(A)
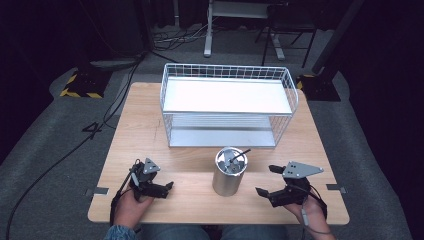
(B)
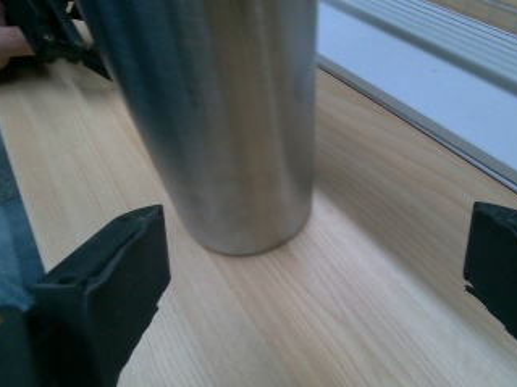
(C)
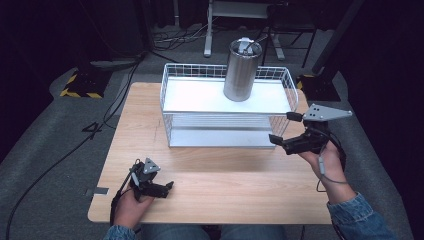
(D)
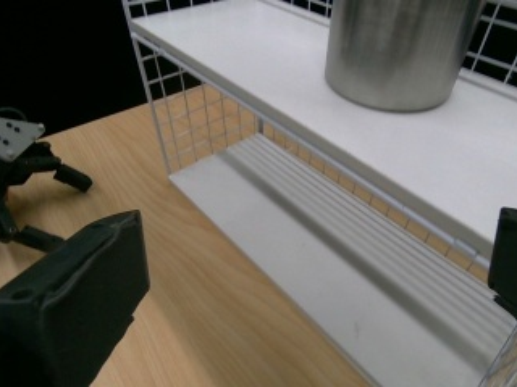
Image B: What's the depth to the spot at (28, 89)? 34.0 cm
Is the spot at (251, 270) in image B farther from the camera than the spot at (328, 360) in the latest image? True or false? False
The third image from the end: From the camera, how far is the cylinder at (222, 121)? 13.6 cm
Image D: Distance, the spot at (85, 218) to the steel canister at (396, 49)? 38.7 cm
